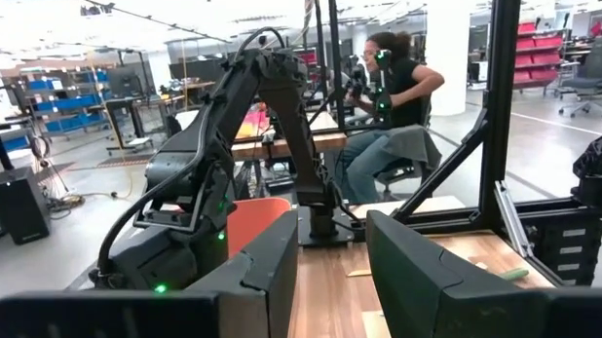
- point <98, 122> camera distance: 5.46 m
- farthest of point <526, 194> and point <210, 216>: point <526, 194>
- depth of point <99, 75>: 5.01 m
